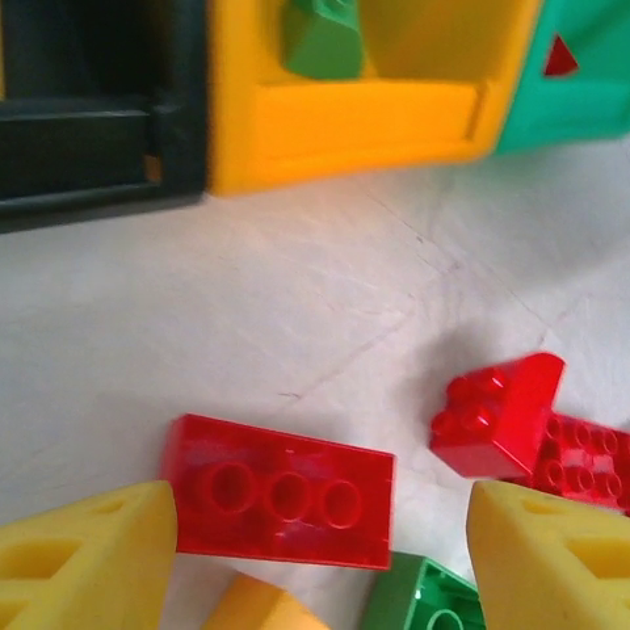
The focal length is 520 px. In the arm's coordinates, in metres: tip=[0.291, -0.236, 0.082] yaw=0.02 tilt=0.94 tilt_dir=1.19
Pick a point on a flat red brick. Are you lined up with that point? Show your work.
Flat red brick: pixel (280, 505)
Going straight down, the gripper lands at: (239, 515)
Offset right in the image ≈ 0.011 m
Offset up in the image ≈ 0.003 m
Image right, in the arm's axes = (cos(yaw), sin(yaw)) = (cos(0.02), sin(0.02)) = (1.000, 0.020)
Image up, in the arm's axes = (-sin(yaw), cos(yaw)) = (-0.020, 1.000)
Move = offset right × image right + offset up × image up = 0.011 × (1.000, 0.020) + 0.003 × (-0.020, 1.000) = (0.011, 0.003) m
Target = tip + move = (0.291, -0.236) + (0.011, 0.003) = (0.302, -0.233) m
Distance to move = √(0.011² + 0.003²) = 0.011 m
Lined up (within 0.02 m)? 0.011 < 0.02, so yes
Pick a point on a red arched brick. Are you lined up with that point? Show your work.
Red arched brick: pixel (496, 419)
Going straight down, the gripper lands at: (239, 515)
Offset right in the image ≈ 0.083 m
Offset up in the image ≈ 0.029 m
Image right, in the arm's axes = (cos(yaw), sin(yaw)) = (cos(0.02), sin(0.02)) = (1.000, 0.020)
Image up, in the arm's axes = (-sin(yaw), cos(yaw)) = (-0.020, 1.000)
Move = offset right × image right + offset up × image up = 0.083 × (1.000, 0.020) + 0.029 × (-0.020, 1.000) = (0.082, 0.031) m
Target = tip + move = (0.291, -0.236) + (0.082, 0.031) = (0.373, -0.205) m
Distance to move = √(0.082² + 0.031²) = 0.088 m
Lined up (within 0.02 m)? 0.088 ≥ 0.02, so no
